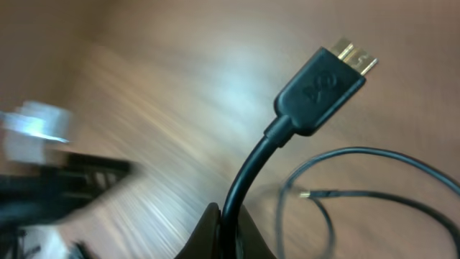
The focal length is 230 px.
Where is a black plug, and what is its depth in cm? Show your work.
Pixel: (326, 82)
Edges: (297, 73), (335, 111)
Span in pixels = sqrt((335 - 297)^2 + (111 - 73)^2) = 54 px
True span: about 1.6 cm
Distance from the camera = focal length * true span / span in pixels = 230 * 1.6 / 54 = 6.8 cm
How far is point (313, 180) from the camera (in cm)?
32.5
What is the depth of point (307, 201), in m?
0.325
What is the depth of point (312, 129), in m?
0.070
